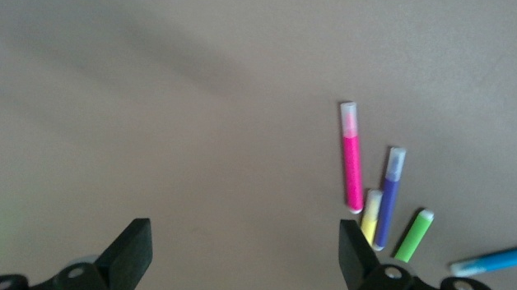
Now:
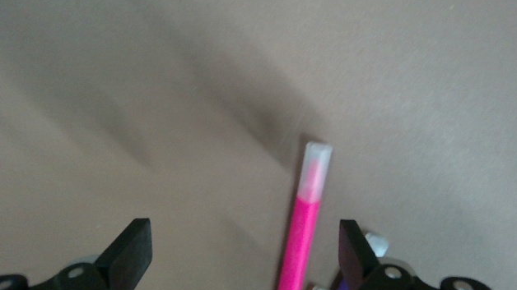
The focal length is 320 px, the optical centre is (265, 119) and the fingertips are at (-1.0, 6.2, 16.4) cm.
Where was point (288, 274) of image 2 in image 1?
[351, 185]
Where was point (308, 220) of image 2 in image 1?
[354, 148]
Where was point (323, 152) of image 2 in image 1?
[351, 106]
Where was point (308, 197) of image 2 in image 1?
[350, 134]
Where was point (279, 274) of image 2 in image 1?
[346, 185]
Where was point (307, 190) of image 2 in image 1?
[348, 130]
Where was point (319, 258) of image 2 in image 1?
[367, 170]
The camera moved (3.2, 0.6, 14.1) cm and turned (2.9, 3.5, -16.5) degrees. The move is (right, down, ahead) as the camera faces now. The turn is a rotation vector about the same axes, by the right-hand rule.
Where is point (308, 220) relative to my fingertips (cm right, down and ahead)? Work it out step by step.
In image 1: (354, 148)
Lens distortion: small
Without the rotation = (354, 148) rotated by (-2.9, -3.5, 16.5) degrees = (320, 185)
Disparity in y = 185 - 220 = -35 px
Pixels from centre = 185 - 119 = 66 px
Depth = (focal length * move down - pixels from centre * move ahead) / disparity = (320 * 0.6 - 66 * 14.1) / (-35) = (192 - 930.6) / (-35) = -738.6 / (-35) = 21.1 cm
Right of the camera = (x - centre x) * depth / focal length = (308 - 265) * 21.1 / 320 = 2.8 cm
Down from the camera = (y - centre y) * depth / focal length = (220 - 119) * 21.1 / 320 = 6.7 cm
From the fingertips = (right, down, depth) - fingertips = (2.8, 6.7, 21.1) - (-1.0, 6.2, 16.4) = (3.8, 0.5, 4.7) cm
If I closed now, would that point be between the fingertips? no
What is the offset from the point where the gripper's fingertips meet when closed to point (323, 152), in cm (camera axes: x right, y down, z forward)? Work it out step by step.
In image 1: (351, 106)
Lens distortion: small
Without the rotation = (351, 106) rotated by (-2.9, -3.5, 16.5) degrees = (329, 144)
Disparity in y = 144 - 152 = -8 px, too small to triangulate
Depth ≈ 19.3 cm
Right of the camera = (x - centre x) * depth / focal length = (323 - 265) * 19.3 / 320 = 3.5 cm
Down from the camera = (y - centre y) * depth / focal length = (152 - 119) * 19.3 / 320 = 2.0 cm
From the fingertips = (right, down, depth) - fingertips = (3.5, 2.0, 19.3) - (-1.0, 6.2, 16.4) = (4.5, -4.2, 2.9) cm
If I closed now, would that point be between the fingertips? no
